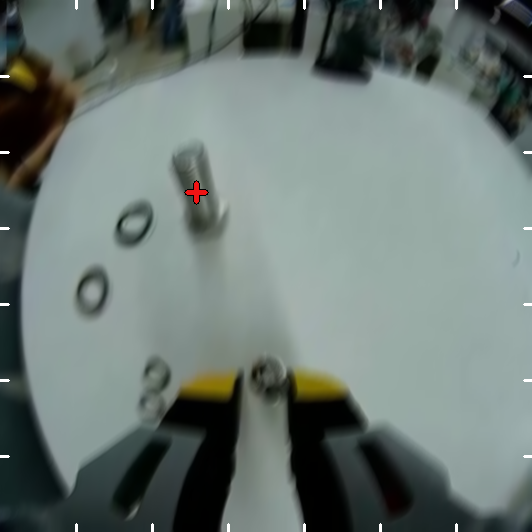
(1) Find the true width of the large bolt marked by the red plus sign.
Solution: 1.9 cm.
